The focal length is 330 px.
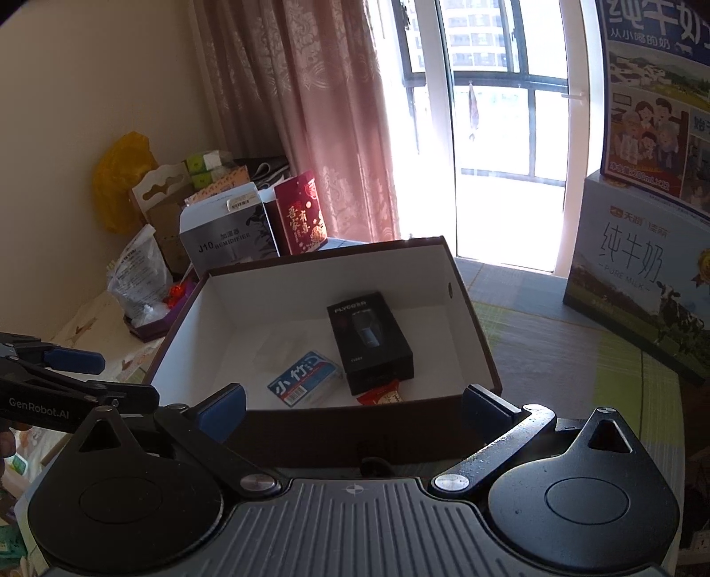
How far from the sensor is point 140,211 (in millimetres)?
1189

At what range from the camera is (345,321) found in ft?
1.40

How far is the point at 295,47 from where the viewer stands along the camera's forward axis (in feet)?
3.72

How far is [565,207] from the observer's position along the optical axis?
126.6 centimetres

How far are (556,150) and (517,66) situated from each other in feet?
1.34

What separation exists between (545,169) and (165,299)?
5.508ft

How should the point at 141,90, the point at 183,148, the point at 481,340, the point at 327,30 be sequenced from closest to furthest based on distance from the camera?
the point at 481,340, the point at 327,30, the point at 141,90, the point at 183,148

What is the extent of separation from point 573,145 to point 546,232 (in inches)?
18.65

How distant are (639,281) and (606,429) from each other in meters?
0.38

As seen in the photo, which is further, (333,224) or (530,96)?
(333,224)

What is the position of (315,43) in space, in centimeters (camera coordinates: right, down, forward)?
(-17.3, -117.0, 112.4)

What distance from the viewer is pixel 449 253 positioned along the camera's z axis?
0.39 meters

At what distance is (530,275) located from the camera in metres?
0.51

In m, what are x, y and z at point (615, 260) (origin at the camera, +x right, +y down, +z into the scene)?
(0.338, -0.060, 0.329)

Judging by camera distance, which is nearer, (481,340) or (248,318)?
(481,340)

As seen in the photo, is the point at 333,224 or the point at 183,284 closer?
the point at 183,284

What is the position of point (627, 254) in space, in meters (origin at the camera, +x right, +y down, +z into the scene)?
(0.345, -0.066, 0.310)

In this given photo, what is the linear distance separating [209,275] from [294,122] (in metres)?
1.25

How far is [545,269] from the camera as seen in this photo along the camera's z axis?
5.016 feet

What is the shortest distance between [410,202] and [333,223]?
1.341 ft

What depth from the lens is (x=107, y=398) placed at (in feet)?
0.46

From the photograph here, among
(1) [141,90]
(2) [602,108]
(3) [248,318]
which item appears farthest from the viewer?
(1) [141,90]

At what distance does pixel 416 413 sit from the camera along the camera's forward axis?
243mm
